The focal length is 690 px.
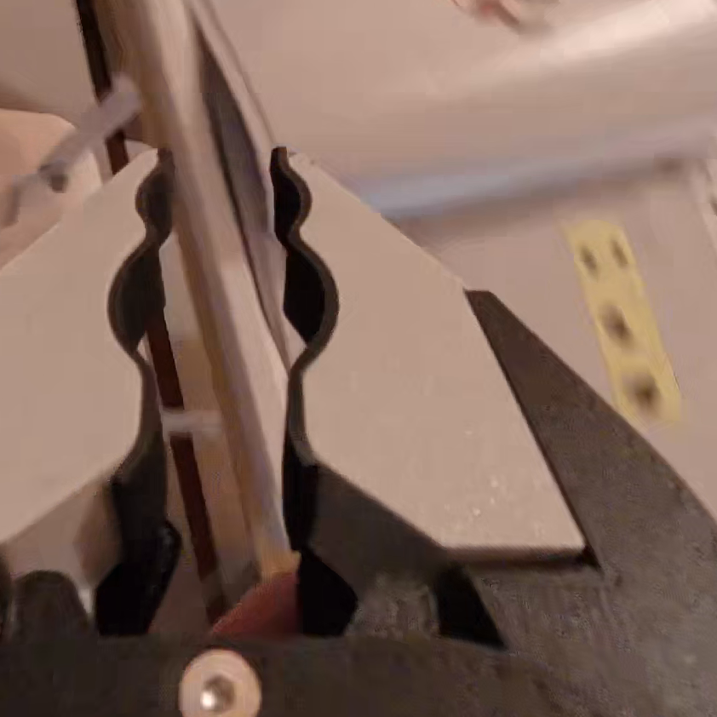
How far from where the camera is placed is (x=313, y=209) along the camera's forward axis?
110mm

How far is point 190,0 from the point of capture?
0.689 ft

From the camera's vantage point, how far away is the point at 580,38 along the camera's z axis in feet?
0.818

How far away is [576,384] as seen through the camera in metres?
0.089

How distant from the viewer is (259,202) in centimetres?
22.1

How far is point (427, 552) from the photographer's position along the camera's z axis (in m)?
0.071

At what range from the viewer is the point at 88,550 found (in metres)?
0.070

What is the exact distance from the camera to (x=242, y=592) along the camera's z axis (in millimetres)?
473
